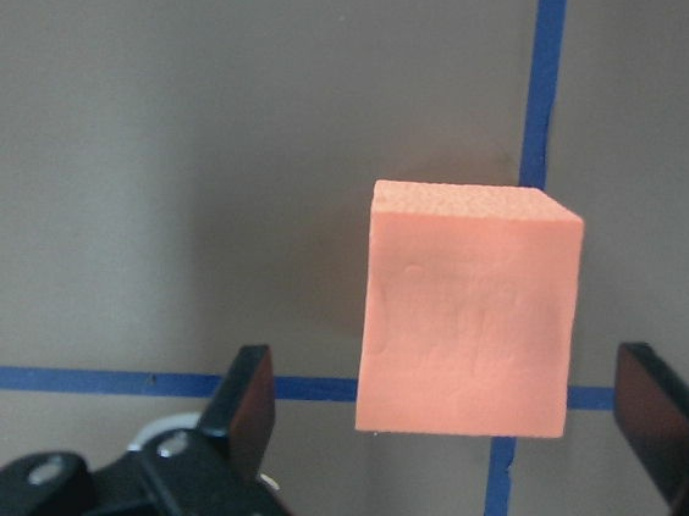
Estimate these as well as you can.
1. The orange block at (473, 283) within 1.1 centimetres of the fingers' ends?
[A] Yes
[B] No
[B] No
